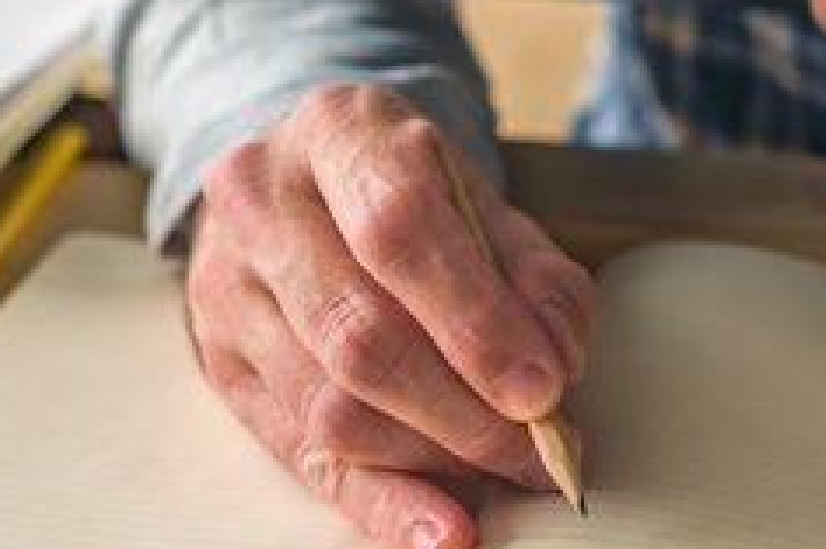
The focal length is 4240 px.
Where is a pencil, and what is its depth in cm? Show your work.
Position in the image: (551, 421)
Endpoints: (446, 152), (582, 512)
Size in the image = sqrt((582 - 446)^2 + (512 - 152)^2) = 385 px
Real size ≈ 7.9 cm
Depth = focal length * real size / size in the image = 4240 * 7.9 / 385 = 87.0 cm
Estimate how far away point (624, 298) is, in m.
0.986
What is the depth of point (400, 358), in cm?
88.5
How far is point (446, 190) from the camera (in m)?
0.924
